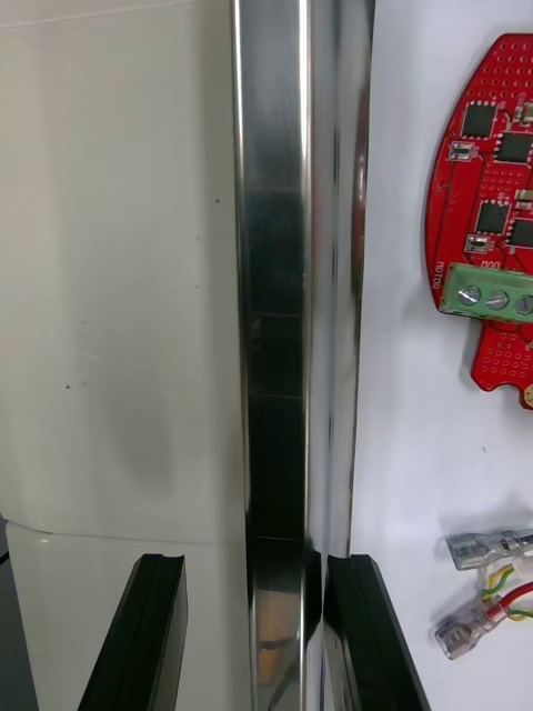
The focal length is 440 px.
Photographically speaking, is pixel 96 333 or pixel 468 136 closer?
pixel 468 136

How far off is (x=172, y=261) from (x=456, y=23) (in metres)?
0.074

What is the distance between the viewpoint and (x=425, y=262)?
9.6 centimetres

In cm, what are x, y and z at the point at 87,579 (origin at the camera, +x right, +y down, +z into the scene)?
(-5.2, 6.9, 13.3)

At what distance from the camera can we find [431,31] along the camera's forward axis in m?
0.084

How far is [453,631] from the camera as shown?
0.395ft

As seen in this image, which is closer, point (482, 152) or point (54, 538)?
point (482, 152)

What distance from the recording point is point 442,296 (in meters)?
0.095

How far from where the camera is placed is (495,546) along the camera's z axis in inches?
4.33

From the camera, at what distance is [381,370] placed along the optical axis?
104mm

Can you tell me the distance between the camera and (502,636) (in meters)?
0.123

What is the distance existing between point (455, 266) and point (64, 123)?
90 mm

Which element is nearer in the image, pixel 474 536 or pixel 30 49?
pixel 30 49

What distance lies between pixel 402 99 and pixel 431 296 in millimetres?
41

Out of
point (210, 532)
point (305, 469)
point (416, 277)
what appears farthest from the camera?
point (210, 532)

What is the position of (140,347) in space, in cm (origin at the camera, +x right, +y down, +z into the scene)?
(-2.9, -0.2, 10.9)

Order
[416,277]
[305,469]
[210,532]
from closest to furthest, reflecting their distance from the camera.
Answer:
[305,469] < [416,277] < [210,532]

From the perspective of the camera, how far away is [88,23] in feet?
0.296

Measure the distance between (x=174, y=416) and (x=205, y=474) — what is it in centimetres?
1.9

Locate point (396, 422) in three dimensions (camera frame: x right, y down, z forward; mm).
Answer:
(34, 17, 107)

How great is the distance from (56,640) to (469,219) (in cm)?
17.3

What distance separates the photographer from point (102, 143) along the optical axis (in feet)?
0.317

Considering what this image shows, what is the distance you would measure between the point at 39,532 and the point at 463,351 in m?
0.128
